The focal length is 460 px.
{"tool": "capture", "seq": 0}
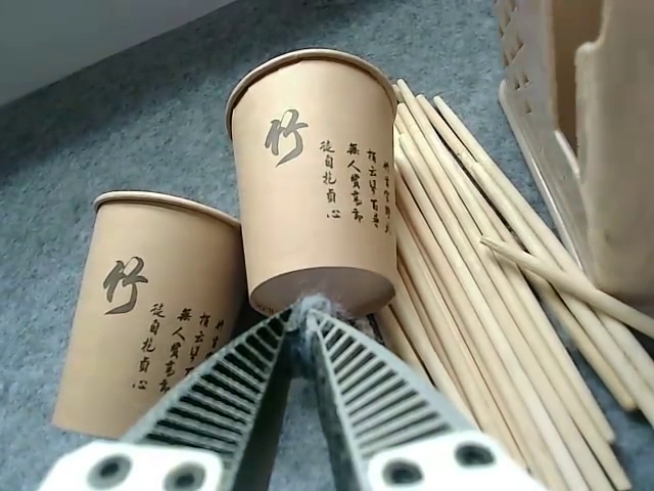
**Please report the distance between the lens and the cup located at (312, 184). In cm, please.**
roughly 15 centimeters

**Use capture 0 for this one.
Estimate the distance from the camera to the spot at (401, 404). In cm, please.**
roughly 9 centimeters

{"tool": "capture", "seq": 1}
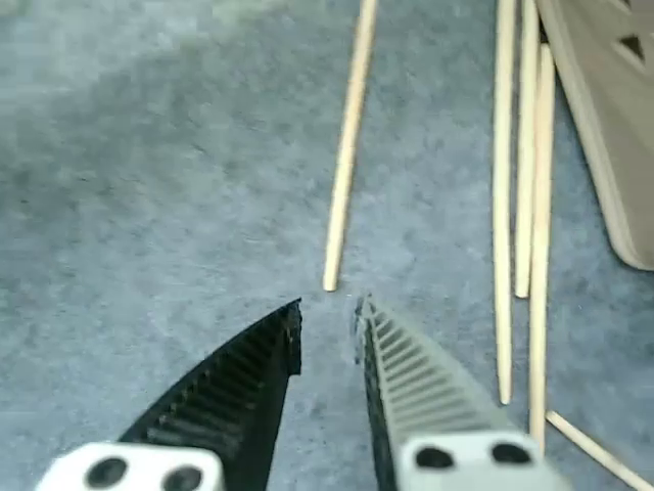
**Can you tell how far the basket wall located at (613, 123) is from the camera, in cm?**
roughly 16 centimeters

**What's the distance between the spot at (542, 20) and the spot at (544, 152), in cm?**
roughly 4 centimeters

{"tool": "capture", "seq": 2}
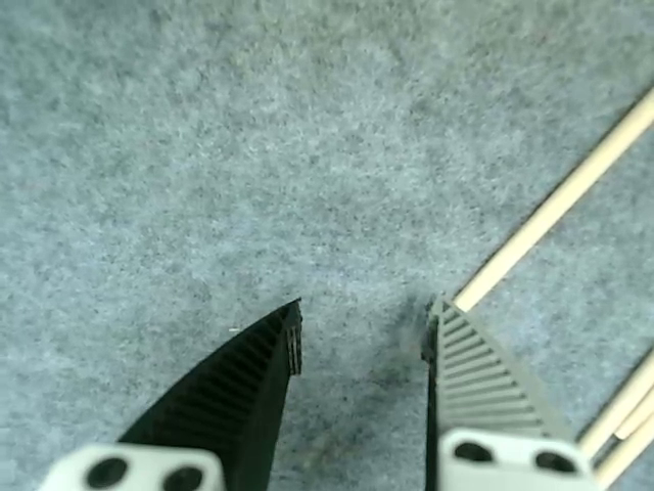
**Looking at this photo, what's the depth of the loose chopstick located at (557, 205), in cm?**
roughly 12 centimeters

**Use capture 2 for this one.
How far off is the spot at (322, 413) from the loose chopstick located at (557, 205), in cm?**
roughly 9 centimeters

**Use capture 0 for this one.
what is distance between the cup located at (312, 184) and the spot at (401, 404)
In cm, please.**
roughly 8 centimeters

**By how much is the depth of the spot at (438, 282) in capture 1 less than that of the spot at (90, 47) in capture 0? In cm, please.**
24 centimeters

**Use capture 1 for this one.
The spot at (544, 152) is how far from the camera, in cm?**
roughly 16 centimeters

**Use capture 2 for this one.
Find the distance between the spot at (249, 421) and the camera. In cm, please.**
roughly 8 centimeters

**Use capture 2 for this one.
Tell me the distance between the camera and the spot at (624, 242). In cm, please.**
roughly 13 centimeters

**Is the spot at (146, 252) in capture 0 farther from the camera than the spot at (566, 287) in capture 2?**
yep

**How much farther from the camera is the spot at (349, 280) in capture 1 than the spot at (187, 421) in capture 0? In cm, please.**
9 centimeters

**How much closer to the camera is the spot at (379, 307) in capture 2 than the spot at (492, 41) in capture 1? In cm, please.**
3 centimeters

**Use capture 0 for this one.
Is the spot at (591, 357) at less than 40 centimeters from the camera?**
yep

